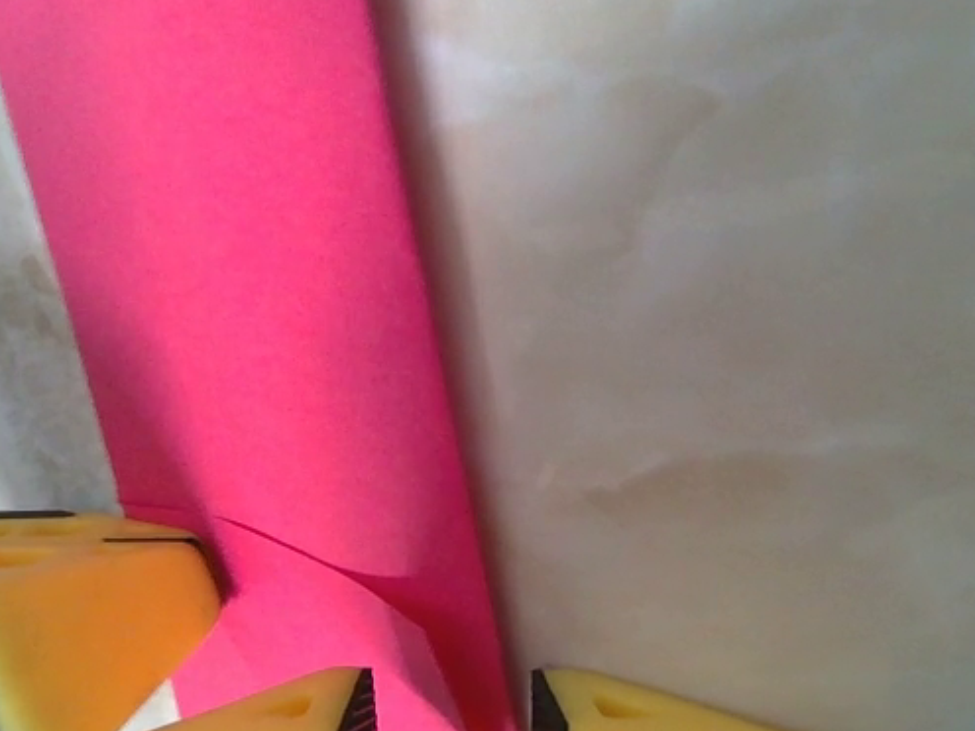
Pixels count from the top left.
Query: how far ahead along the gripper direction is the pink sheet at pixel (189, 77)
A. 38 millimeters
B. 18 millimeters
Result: A.
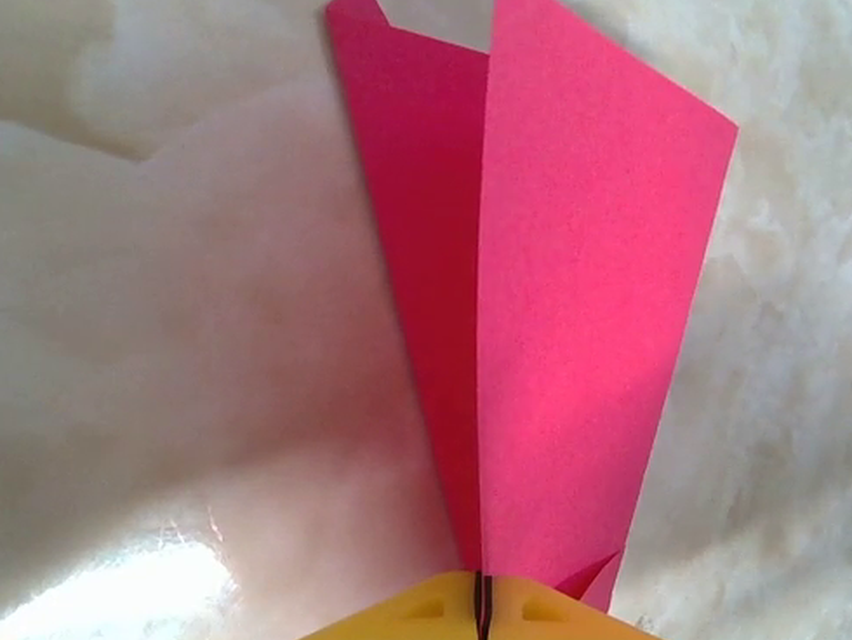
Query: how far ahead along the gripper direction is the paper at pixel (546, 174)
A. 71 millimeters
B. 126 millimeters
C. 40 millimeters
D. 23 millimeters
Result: A.
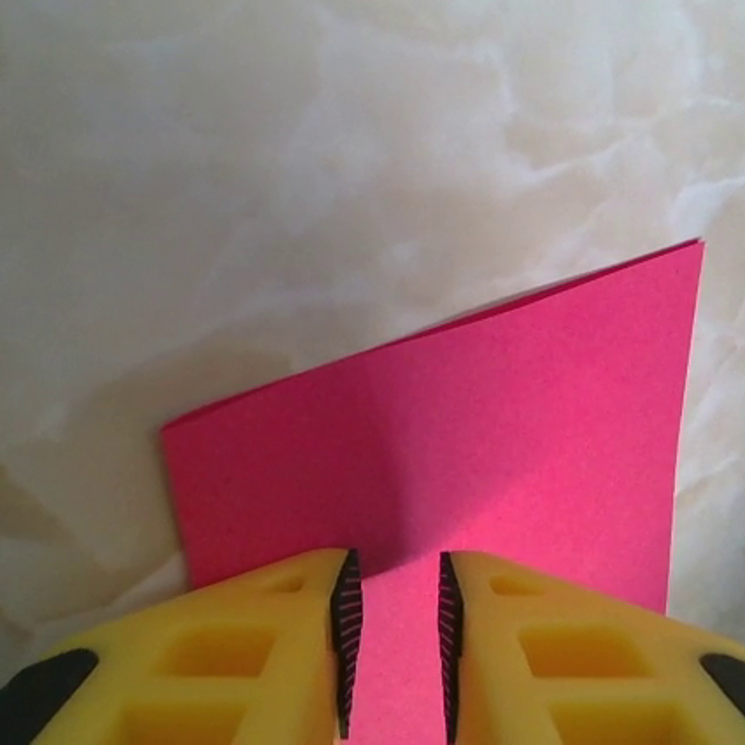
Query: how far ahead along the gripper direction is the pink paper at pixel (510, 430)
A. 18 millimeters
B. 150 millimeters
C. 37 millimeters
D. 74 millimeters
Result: A.
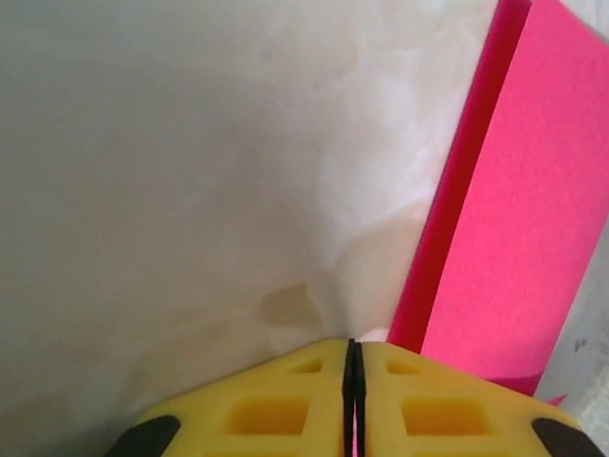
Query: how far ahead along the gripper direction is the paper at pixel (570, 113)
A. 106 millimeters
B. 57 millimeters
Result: B.
